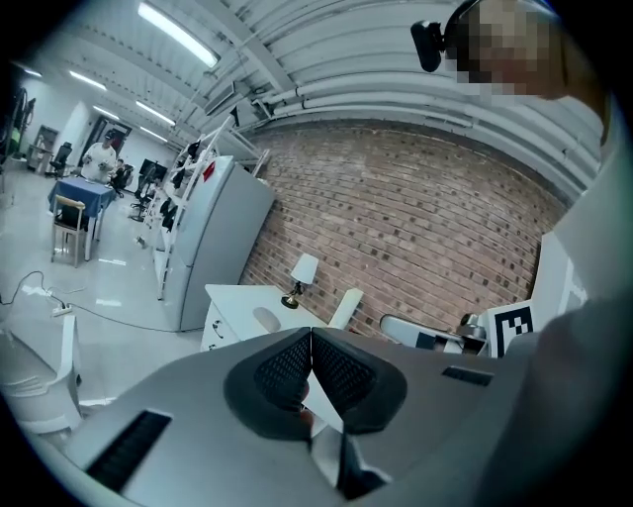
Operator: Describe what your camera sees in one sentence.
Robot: A fisheye view past a dark gripper shows a large bright room with a brick wall, a tall pale fridge-like cabinet, white furniture, and people, one of them close by with a blurred face.
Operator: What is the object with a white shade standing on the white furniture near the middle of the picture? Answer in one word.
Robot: Lamp
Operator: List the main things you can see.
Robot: Gripper, brick wall, white drawers, small lamp, tall pale cabinet, blue-covered table, chairs, people
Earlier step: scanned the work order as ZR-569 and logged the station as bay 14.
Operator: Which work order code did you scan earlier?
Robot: ZR-569
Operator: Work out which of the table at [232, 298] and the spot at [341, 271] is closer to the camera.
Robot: That's the table at [232, 298].
